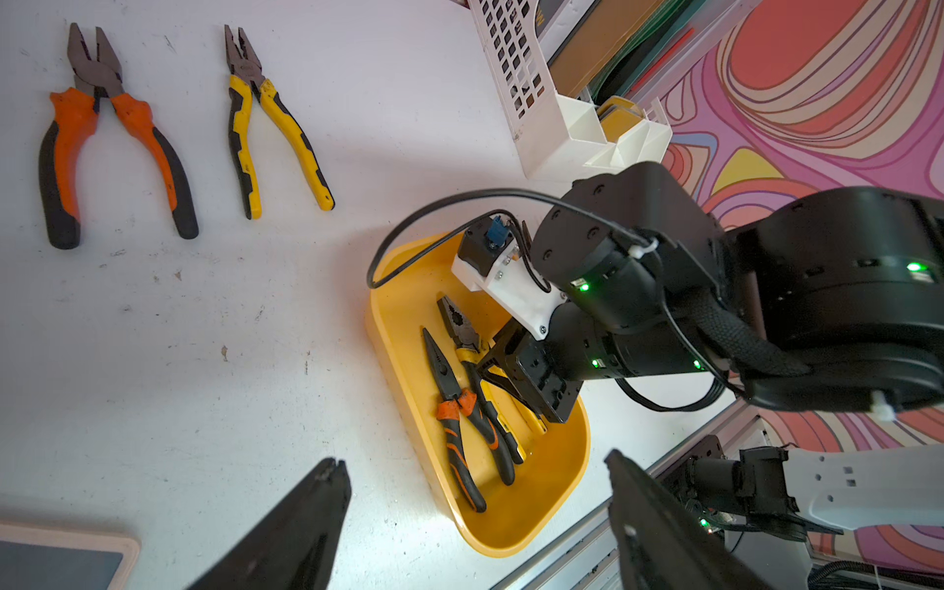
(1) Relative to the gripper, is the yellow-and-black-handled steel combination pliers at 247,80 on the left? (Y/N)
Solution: Y
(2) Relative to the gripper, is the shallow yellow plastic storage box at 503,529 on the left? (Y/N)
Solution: N
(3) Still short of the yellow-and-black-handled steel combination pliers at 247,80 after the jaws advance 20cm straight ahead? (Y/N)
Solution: Y
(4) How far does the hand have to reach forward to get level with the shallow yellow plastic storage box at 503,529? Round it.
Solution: 10cm
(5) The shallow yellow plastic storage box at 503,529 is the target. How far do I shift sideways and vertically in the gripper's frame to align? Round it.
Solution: right by 3cm and down by 20cm
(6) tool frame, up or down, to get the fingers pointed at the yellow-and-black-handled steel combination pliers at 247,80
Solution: up
